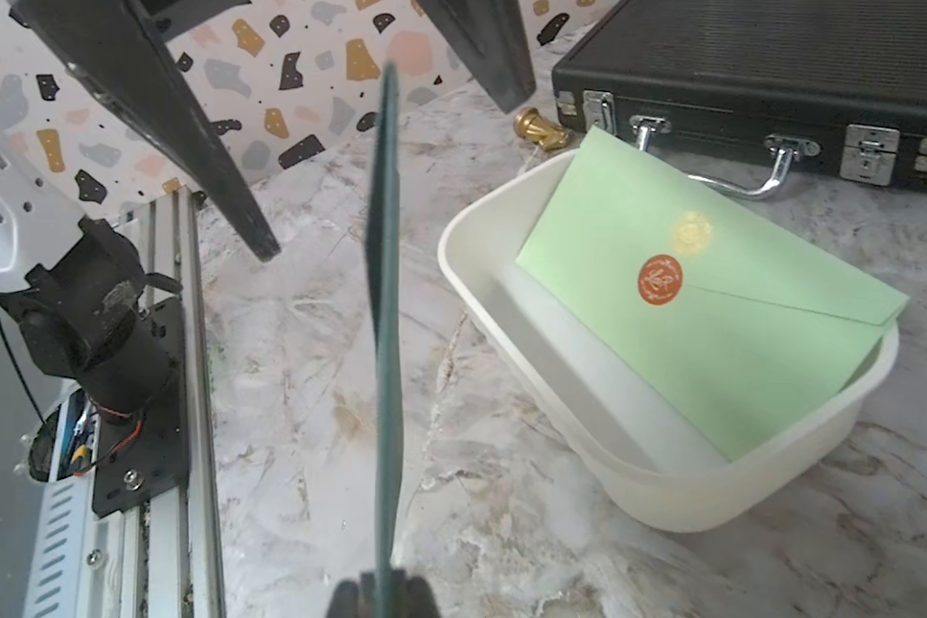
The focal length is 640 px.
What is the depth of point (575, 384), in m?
0.402
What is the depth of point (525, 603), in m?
0.324
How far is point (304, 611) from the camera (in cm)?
35.7
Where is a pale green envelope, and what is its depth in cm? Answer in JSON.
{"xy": [772, 327], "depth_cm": 33.0}
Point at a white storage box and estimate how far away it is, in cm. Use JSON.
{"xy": [612, 399], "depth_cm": 38.7}
